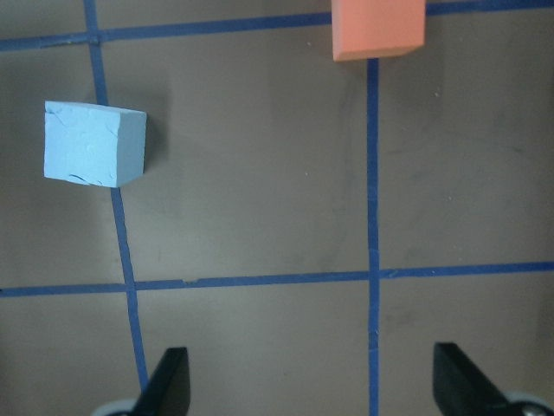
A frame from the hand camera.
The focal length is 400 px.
Would you say the spot at pixel (44, 234) or the resting blue block is farther from the camera?
spot at pixel (44, 234)
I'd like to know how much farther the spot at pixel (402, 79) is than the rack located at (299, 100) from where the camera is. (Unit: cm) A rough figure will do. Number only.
can't see any rack
How far apart are the spot at pixel (36, 217) and the orange block located at (378, 28) in real space, point to point (cm)? A rough figure will do. Number only.
35
